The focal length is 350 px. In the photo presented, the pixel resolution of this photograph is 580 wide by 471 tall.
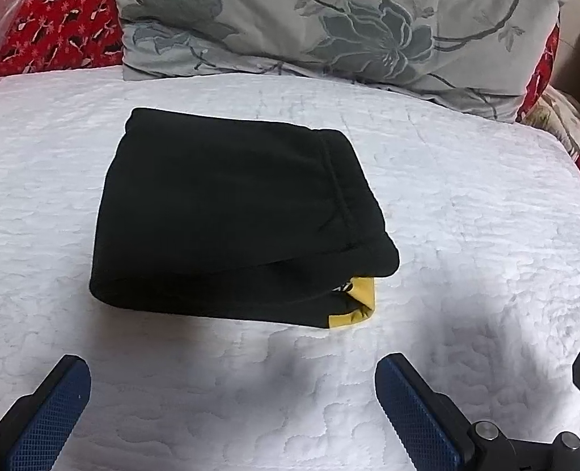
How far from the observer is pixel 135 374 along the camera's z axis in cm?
16.5

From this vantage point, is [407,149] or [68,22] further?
[68,22]

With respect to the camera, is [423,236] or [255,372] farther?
[423,236]

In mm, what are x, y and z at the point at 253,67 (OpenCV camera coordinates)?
(-48, -261, 505)

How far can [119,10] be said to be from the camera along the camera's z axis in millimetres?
435

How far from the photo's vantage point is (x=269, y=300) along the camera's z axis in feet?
0.592

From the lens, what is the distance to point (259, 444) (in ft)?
0.486

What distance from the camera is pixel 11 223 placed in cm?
22.7

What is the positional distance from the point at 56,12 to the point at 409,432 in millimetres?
767

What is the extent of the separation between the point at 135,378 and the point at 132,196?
0.104 meters

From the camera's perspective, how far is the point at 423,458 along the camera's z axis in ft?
0.246

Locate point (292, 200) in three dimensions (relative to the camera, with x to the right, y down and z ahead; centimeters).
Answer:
(0.2, -2.0, 20.7)

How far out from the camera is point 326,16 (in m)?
0.428

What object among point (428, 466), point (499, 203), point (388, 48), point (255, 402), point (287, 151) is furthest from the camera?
point (388, 48)

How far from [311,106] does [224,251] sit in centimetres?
28.1

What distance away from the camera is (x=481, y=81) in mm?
465

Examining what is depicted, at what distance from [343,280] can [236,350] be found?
67 millimetres

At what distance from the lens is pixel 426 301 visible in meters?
0.218

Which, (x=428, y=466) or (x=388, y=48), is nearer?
(x=428, y=466)

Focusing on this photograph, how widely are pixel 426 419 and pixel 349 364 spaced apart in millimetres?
107

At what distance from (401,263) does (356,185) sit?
2.60 inches

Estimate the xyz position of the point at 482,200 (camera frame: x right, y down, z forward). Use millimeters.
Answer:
(192, -35, 314)

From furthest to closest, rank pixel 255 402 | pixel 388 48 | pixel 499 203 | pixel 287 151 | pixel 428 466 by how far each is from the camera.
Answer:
pixel 388 48 > pixel 499 203 > pixel 287 151 > pixel 255 402 > pixel 428 466
